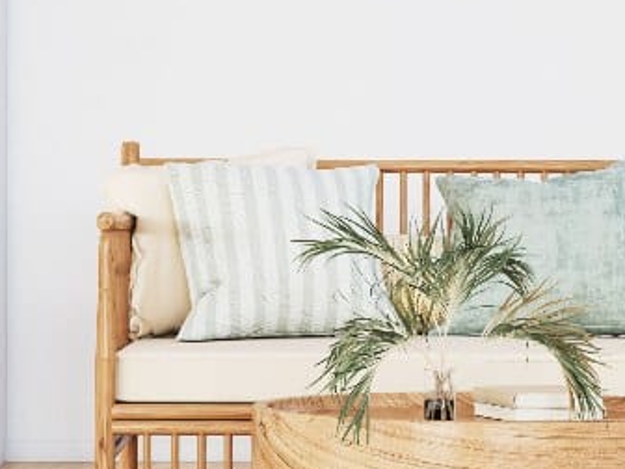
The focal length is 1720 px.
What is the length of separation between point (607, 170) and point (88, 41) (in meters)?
1.69

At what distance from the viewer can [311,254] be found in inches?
120

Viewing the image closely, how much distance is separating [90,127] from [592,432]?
256 centimetres

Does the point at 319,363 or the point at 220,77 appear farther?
the point at 220,77

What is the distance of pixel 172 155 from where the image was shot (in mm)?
5044

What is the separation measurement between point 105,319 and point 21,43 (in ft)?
5.65

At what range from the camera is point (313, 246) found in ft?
10.3

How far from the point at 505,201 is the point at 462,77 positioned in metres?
1.11

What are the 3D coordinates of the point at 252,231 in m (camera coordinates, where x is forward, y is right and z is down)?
(3.89, -0.14, -0.01)

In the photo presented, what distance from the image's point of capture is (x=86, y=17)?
16.6ft

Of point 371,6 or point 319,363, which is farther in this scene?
point 371,6

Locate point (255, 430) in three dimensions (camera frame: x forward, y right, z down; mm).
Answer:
(3110, -103, 351)

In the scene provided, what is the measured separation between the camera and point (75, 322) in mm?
5050

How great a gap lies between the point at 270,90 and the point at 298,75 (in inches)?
3.7

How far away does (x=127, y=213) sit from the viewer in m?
3.90

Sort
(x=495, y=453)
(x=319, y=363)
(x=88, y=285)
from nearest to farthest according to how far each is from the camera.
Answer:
(x=495, y=453), (x=319, y=363), (x=88, y=285)

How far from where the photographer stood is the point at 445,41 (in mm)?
5108

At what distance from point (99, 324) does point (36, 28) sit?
1713mm

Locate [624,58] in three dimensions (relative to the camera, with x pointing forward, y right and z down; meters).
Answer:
(5.13, 0.91, -0.52)

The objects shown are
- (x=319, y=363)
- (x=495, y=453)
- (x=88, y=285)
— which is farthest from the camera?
(x=88, y=285)

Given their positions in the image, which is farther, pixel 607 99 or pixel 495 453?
pixel 607 99

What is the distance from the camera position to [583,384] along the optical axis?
9.50ft

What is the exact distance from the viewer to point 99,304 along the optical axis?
3578 mm
